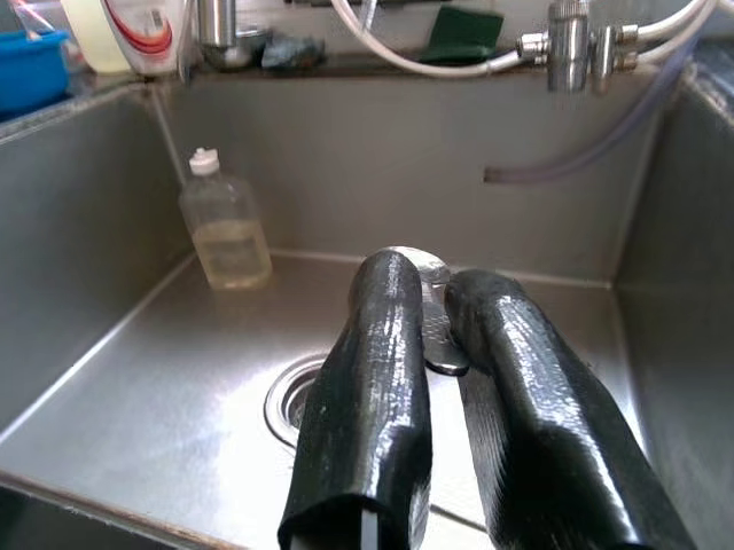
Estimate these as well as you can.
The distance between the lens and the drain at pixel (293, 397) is 426 mm.
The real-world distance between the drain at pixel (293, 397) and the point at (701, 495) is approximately 306 mm.
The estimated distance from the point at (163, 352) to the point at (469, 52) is 420 mm.
